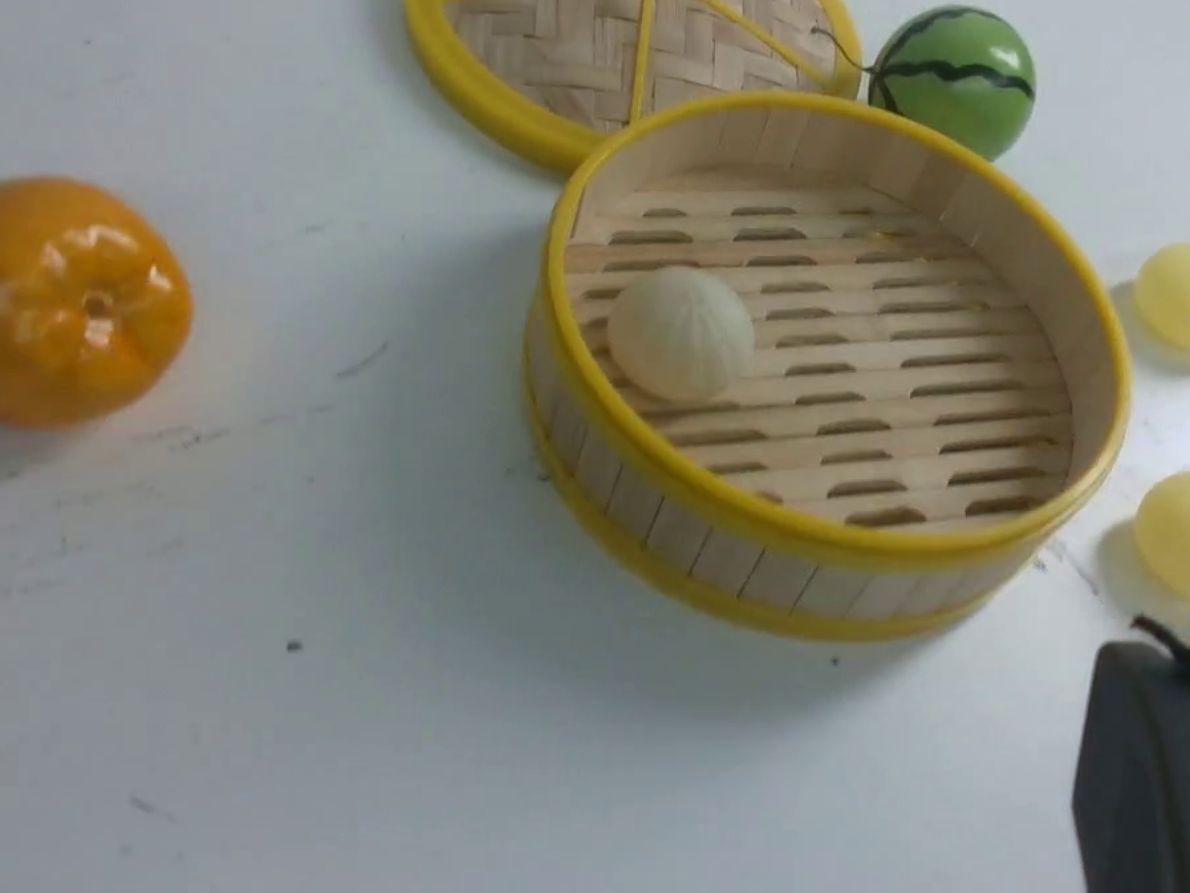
Planning a pinch grasp: is the basket @ [872, 400] narrower than the 10 centimetres finger gap? Write 1 for yes and 0 for no. 0
